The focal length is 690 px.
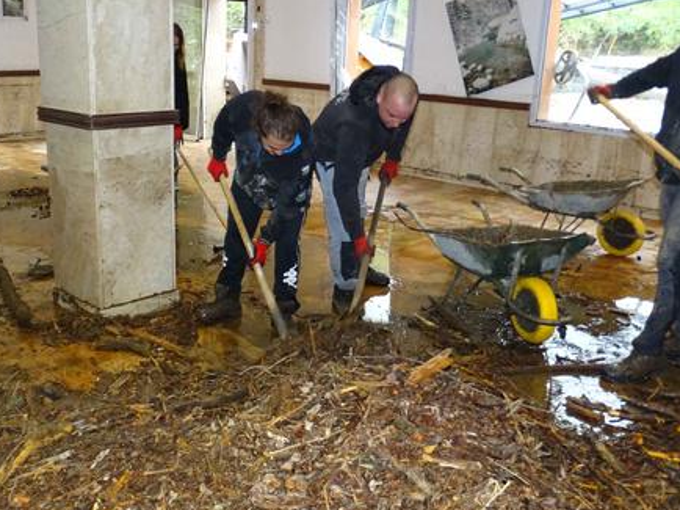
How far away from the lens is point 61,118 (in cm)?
377

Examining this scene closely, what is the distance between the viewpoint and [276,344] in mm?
3612

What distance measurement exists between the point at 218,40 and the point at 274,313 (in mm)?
8091

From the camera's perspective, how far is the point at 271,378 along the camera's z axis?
10.2 ft

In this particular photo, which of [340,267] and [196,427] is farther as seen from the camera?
[340,267]

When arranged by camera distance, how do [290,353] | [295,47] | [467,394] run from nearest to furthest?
[467,394]
[290,353]
[295,47]

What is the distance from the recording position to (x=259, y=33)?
10410 millimetres

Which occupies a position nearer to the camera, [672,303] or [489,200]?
[672,303]

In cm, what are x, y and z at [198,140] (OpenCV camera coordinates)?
(-230, -185, 1107)

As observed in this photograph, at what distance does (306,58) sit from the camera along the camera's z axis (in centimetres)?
991

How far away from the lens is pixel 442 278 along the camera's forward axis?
530 cm

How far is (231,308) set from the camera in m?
4.29

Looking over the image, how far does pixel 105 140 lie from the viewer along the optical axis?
12.2ft

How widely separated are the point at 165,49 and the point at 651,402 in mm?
3165

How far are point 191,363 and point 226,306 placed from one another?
66 centimetres

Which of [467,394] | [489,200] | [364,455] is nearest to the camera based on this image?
[364,455]

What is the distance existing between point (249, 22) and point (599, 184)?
6.64m

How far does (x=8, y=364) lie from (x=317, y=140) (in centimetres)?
215

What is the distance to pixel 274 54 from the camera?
10.3 meters

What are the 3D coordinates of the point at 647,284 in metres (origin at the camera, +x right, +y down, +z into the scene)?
(2.28, 0.22, 5.34)

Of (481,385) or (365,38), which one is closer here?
(481,385)

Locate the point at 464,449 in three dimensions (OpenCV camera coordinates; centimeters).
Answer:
(44, 69, 251)

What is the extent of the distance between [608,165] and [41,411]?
250 inches
